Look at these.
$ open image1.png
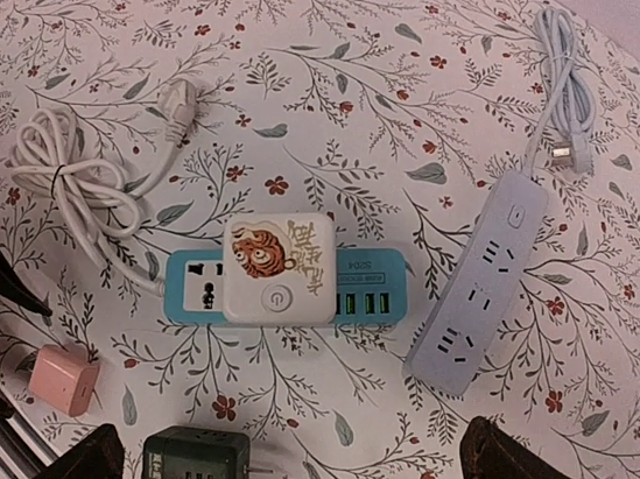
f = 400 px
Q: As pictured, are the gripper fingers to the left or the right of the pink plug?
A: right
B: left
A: A
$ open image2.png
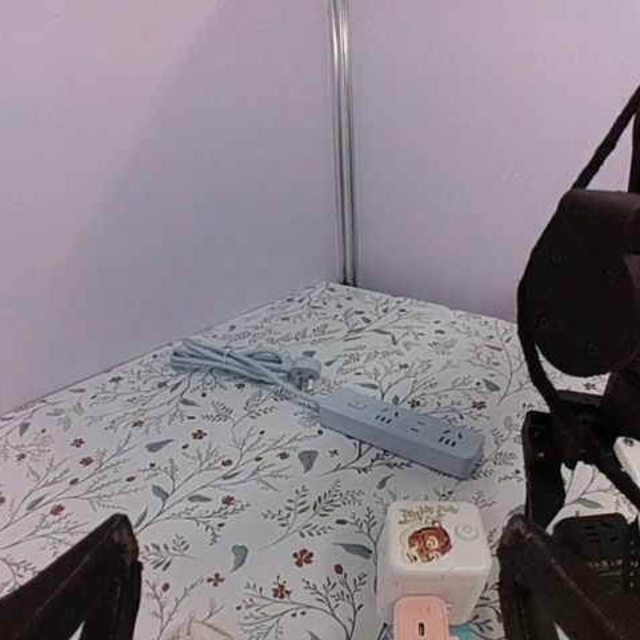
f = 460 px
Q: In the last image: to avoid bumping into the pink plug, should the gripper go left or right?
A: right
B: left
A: B
